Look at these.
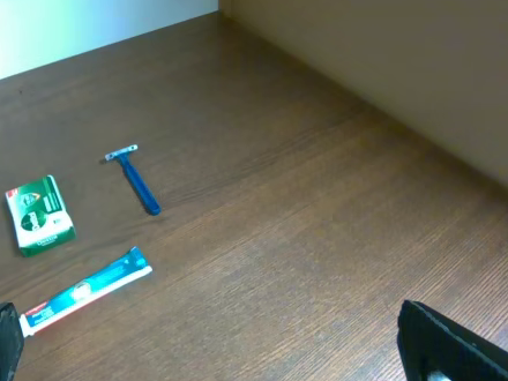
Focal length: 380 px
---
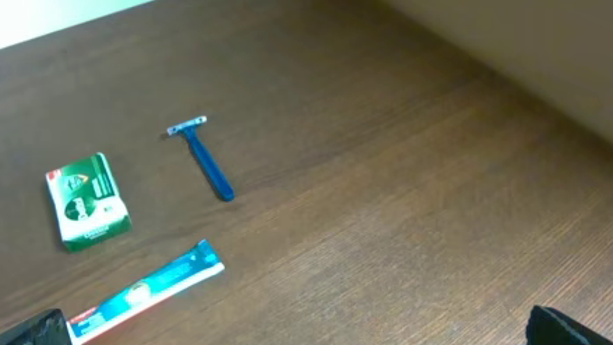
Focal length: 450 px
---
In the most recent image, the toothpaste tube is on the left.
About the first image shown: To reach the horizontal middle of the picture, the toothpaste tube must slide right.
